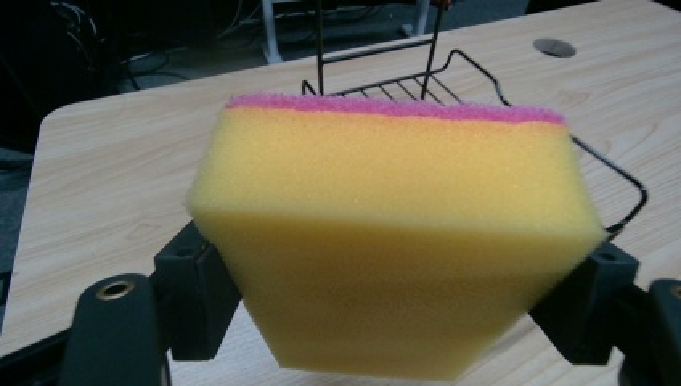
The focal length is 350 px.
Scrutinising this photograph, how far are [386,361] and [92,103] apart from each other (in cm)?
36.3

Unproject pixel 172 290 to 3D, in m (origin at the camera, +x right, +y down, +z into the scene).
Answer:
(-0.032, 0.018, 0.066)

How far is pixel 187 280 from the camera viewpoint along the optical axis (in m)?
0.065

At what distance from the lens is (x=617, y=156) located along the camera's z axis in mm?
299

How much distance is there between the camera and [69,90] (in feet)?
3.702

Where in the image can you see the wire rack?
(448,86)

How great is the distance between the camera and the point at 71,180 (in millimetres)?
267

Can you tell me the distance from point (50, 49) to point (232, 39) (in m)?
0.823

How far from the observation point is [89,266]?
0.221m

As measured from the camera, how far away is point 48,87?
40.93 inches

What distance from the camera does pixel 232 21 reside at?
1695 millimetres

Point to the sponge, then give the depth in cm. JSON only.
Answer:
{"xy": [394, 242], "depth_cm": 5.3}

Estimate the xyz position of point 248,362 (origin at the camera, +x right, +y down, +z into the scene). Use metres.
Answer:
(-0.050, 0.091, 0.187)

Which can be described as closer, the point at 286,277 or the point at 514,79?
the point at 286,277

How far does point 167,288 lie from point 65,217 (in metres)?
0.240

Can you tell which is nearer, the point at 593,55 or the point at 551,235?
the point at 551,235

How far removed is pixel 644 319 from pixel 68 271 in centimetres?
27.7

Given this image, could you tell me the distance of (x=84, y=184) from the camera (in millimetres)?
265

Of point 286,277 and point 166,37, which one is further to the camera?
point 166,37

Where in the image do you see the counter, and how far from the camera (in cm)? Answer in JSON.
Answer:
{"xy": [121, 169], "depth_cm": 27.6}
